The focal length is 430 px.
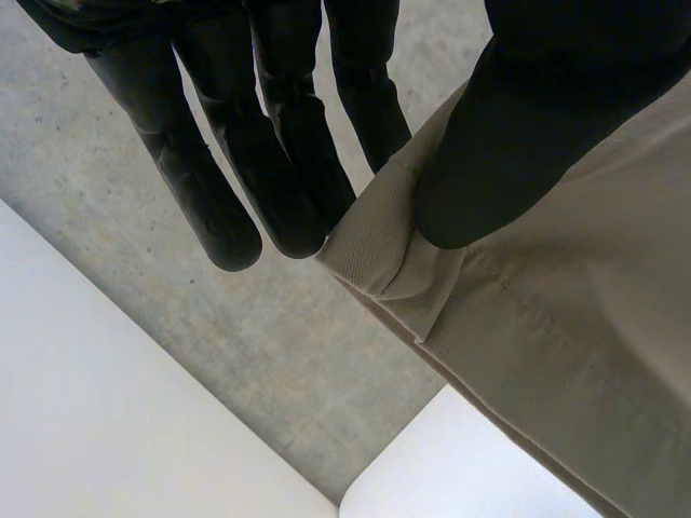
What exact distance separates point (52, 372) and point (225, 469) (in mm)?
264

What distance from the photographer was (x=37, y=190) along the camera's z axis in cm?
73.8

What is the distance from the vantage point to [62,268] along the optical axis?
2.314ft

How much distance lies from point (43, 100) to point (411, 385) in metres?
0.829

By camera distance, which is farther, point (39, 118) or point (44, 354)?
point (39, 118)

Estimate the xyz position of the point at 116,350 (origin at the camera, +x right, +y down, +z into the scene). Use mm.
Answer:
(-346, 132, 632)

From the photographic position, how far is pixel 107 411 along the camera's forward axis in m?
0.514

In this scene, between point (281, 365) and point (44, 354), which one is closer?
point (44, 354)

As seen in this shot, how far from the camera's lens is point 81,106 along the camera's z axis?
2.413ft

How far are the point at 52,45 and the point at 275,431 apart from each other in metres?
0.785

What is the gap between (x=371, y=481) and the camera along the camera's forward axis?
72.7cm

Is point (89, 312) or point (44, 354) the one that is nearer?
point (44, 354)

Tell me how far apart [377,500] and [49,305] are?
1.877 feet

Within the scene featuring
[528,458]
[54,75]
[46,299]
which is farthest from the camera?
[54,75]

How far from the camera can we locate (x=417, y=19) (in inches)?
30.27

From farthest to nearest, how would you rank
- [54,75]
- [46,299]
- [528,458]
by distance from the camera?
[54,75] → [46,299] → [528,458]

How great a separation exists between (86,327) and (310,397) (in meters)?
0.386

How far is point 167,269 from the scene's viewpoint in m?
0.756

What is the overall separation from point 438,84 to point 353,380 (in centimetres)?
56.7

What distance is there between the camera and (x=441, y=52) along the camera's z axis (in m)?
0.774

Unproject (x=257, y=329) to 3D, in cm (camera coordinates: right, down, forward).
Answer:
(-16.1, 12.2, 76.9)

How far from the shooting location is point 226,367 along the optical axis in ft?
2.520

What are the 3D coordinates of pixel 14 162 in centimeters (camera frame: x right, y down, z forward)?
(-58.0, -17.5, 73.4)
